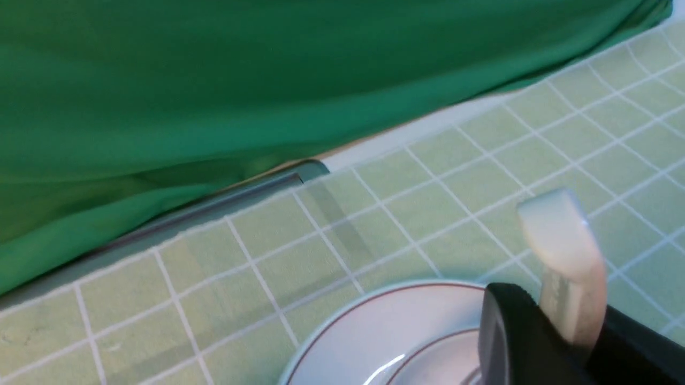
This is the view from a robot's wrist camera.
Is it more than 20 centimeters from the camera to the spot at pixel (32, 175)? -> yes
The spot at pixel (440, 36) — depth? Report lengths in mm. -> 347 millimeters
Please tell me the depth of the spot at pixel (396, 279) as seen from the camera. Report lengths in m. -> 0.324 meters
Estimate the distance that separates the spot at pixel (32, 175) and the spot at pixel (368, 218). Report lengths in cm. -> 21.5 centimeters
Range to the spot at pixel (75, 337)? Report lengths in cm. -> 30.2 centimeters
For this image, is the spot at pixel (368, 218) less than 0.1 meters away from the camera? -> no
